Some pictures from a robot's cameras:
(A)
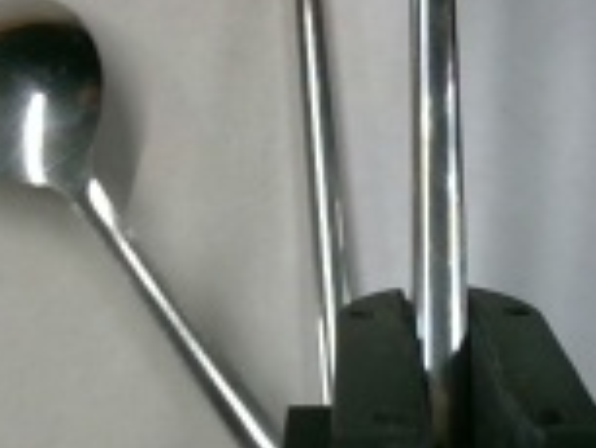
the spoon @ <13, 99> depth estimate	0.164m
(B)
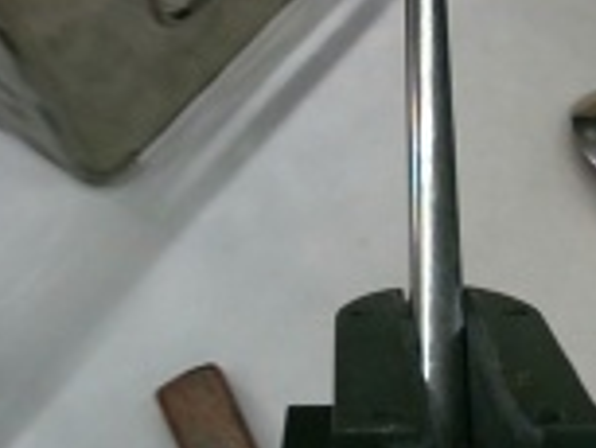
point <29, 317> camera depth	0.213m
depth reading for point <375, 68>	0.246m
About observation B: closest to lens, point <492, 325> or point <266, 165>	point <492, 325>
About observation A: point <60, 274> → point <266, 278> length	0.038m
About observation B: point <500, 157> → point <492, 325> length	0.138m
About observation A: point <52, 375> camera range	0.152m
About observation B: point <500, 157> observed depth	0.227m
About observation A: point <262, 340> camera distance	0.152m
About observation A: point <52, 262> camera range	0.160m
